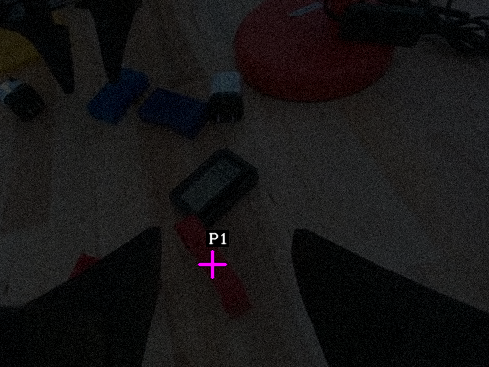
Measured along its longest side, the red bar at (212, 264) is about 0.07 m.
